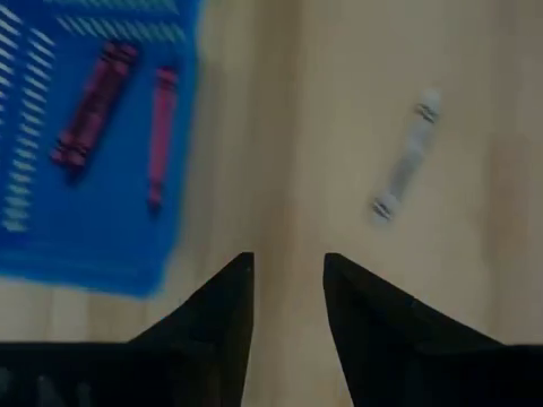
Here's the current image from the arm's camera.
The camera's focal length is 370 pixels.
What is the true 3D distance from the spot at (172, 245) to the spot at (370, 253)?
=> Just about 4.5 inches.
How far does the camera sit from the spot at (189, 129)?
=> Depth: 8.6 inches.
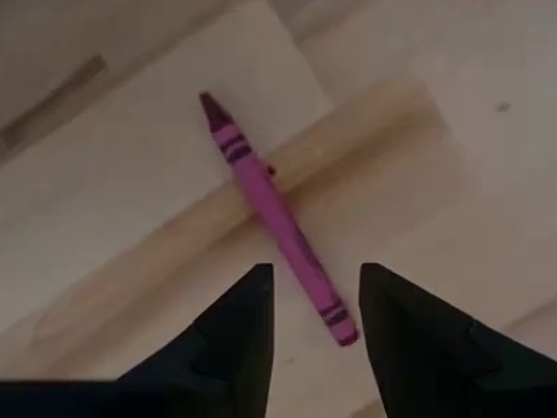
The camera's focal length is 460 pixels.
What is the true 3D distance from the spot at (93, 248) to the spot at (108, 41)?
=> Just about 2.6 inches.
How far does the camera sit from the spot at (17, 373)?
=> Depth: 6.4 inches.
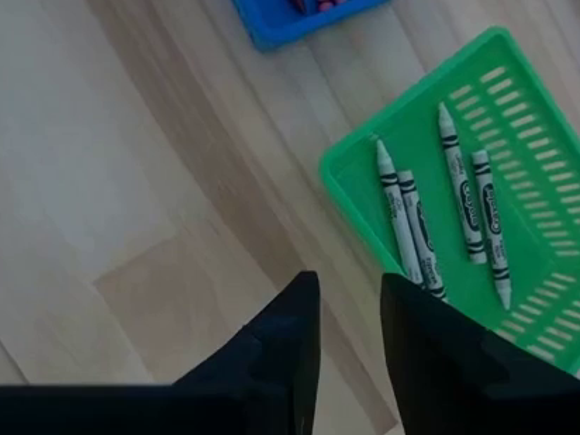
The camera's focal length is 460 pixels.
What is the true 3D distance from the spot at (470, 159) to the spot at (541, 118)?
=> Just about 1.8 inches.
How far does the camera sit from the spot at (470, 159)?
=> Depth: 10.0 inches.
